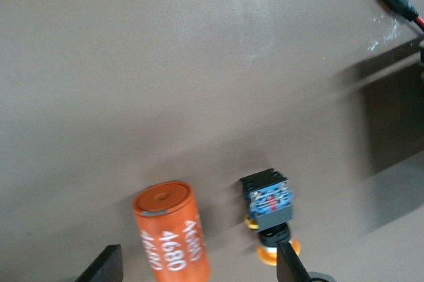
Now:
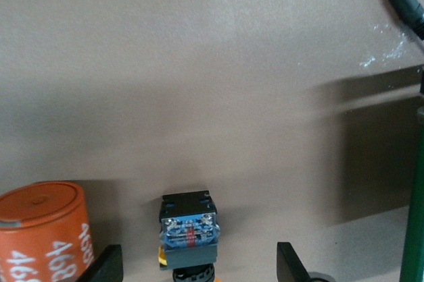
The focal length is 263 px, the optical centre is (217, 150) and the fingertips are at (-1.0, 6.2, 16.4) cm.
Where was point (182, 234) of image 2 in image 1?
[266, 201]
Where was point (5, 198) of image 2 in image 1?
[140, 198]
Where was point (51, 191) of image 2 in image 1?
[167, 189]
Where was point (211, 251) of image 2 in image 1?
[288, 210]
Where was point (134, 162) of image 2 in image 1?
[216, 157]
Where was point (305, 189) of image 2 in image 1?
[343, 152]
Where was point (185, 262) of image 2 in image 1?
[271, 222]
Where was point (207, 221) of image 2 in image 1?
[283, 188]
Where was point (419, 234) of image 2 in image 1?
out of view
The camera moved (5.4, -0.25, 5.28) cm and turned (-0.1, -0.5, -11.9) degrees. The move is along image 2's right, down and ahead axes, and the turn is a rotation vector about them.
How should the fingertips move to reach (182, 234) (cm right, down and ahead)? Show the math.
Same point in image 1: (266, 201)
Lens distortion: small
With the camera's turn undone = (266, 201) rotated by (0.1, 0.5, 11.9) degrees = (257, 210)
Disparity in x = 257 - 182 = 75 px
Pixels from centre = 257 - 217 = 40 px
Depth = (focal length · move right - pixels from centre · move ahead) / disparity = (263 · 5.4 - 40 · 5.28) / 75 = (1420.2 - 211.2) / 75 = 1209 / 75 = 16.1 cm
Right of the camera = (x - centre x) · depth / focal length = (182 - 217) · 16.1 / 263 = -2.1 cm
Down from the camera = (y - centre y) · depth / focal length = (234 - 150) · 16.1 / 263 = 5.1 cm
Offset = (right, down, depth) - fingertips = (-2.1, 5.1, 16.1) - (-1.0, 6.2, 16.4) = (-1.1, -1.1, -0.3) cm
Is that point where the fingertips would close? maybe
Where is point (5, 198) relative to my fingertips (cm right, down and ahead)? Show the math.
Same point in image 1: (140, 198)
Lens distortion: small
With the camera's turn undone = (140, 198) rotated by (0.1, 0.5, 11.9) degrees = (134, 181)
Disparity in x = 134 - 5 = 129 px
Pixels from centre = 134 - 217 = -83 px
Depth = (focal length · move right - pixels from centre · move ahead) / disparity = (263 · 5.4 - (-83) · 5.28) / 129 = (1420.2 - (-438.24)) / 129 = 1858.44 / 129 = 14.4 cm
Right of the camera ≈ -11.8 cm
Down from the camera ≈ 2.7 cm
Offset = (right, down, depth) - fingertips = (-11.8, 2.7, 14.4) - (-1.0, 6.2, 16.4) = (-10.8, -3.5, -2.0) cm
Is that point where the fingertips would close? no
